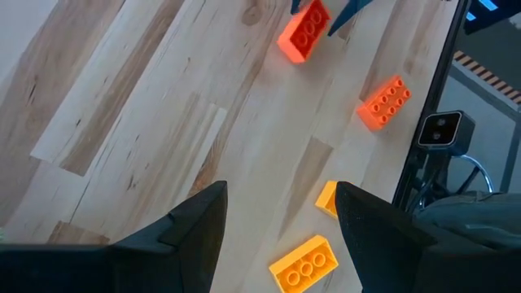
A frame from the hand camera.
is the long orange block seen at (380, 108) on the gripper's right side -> yes
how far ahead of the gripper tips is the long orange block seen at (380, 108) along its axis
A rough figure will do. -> 20 cm
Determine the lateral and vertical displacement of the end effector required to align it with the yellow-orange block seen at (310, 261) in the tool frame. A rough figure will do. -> 4 cm right; 14 cm down
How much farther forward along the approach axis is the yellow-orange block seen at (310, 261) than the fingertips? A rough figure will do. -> 11 cm
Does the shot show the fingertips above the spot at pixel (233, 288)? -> yes
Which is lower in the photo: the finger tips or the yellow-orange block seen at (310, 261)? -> the yellow-orange block seen at (310, 261)
